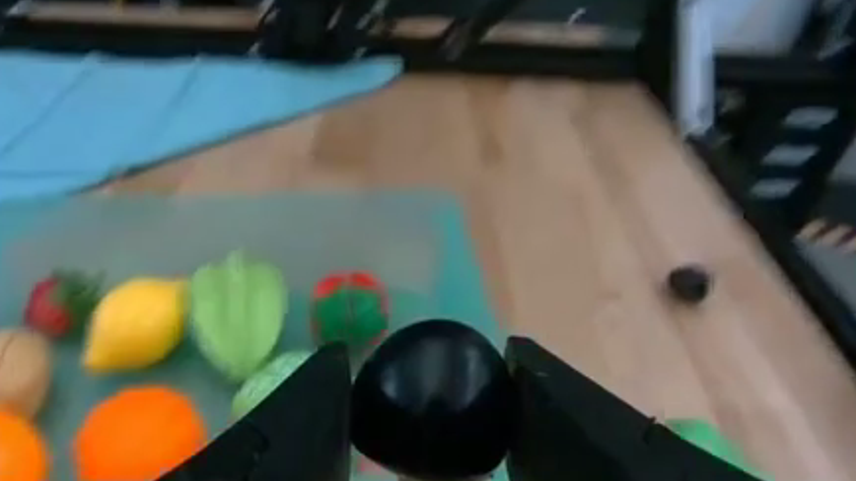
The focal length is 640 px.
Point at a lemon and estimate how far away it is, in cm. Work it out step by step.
Pixel: (139, 322)
Edges: (89, 325), (182, 325)
Apparent size = 182 - 89 = 93 px
True size: about 4.4 cm
Depth = focal length * true size / apparent size = 640 * 4.4 / 93 = 30.3 cm
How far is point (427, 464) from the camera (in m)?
0.088
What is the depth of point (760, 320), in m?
0.385
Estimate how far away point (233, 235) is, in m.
0.367
